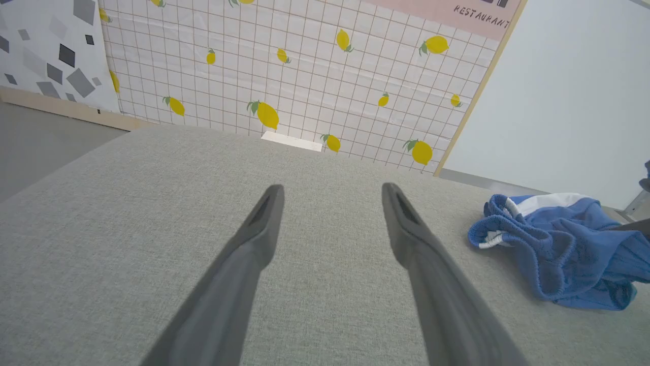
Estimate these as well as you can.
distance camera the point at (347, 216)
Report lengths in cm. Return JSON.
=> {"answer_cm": 28.2}
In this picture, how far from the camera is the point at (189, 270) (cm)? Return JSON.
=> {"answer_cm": 19.4}
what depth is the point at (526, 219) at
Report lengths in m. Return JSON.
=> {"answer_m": 0.274}
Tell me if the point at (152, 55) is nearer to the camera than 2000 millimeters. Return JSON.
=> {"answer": true}
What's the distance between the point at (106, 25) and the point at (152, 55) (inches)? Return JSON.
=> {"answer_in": 6.5}
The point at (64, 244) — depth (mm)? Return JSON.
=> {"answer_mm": 195}
